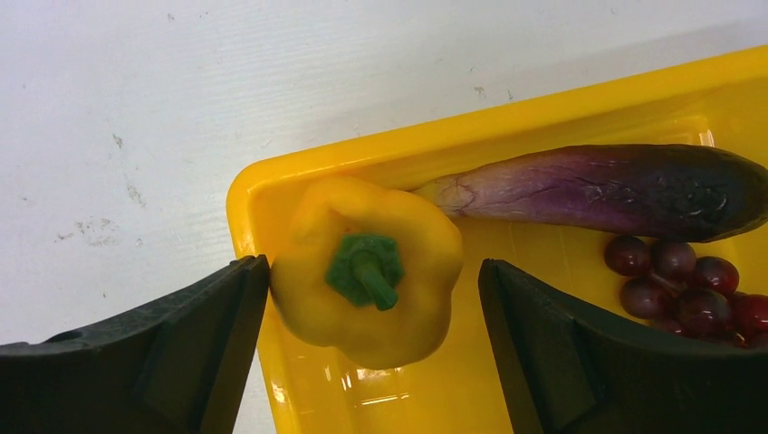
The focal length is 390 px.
> If the dark purple eggplant were moved across to the opposite side of the gripper, which way would it go in the image, right or left?
left
> If the yellow-orange bell pepper seen at (366, 264) and the dark purple eggplant exchange spots in this image, where does the yellow-orange bell pepper seen at (366, 264) sit relative to the dark purple eggplant, left or right?
right
